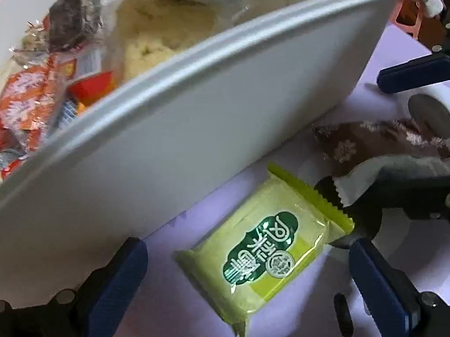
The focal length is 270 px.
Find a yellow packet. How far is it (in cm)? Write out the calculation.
Pixel: (284, 224)
Edges: (231, 215), (293, 278)
Span in pixels = sqrt((293 - 231)^2 + (278 - 215)^2) = 88 px
Actual span ≈ 3.7 cm
Distance from the camera = focal length * actual span / span in pixels = 270 * 3.7 / 88 = 11.4 cm
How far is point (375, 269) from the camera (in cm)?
8.3
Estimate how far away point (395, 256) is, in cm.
11.5
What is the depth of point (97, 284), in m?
0.07
